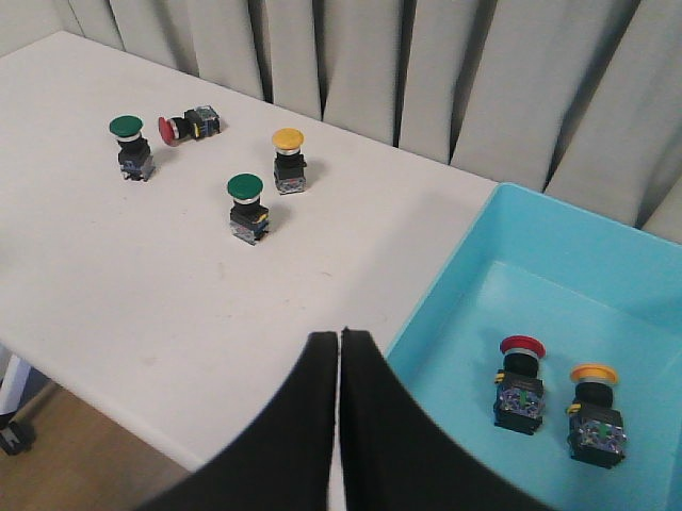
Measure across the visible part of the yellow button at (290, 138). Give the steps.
True size ≈ 3.7 cm
Edges: (272, 138), (303, 138)
Apparent size = 303 − 272 = 31 px
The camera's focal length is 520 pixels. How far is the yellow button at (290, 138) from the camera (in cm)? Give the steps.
Distance from the camera = focal length × true size ÷ apparent size = 520 × 3.7 ÷ 31 = 62.1 cm
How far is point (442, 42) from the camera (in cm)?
58.9
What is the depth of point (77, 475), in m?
1.118
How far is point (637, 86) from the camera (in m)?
0.517
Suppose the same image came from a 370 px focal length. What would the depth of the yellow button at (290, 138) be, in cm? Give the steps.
Distance from the camera = focal length × true size ÷ apparent size = 370 × 3.7 ÷ 31 = 44.2 cm
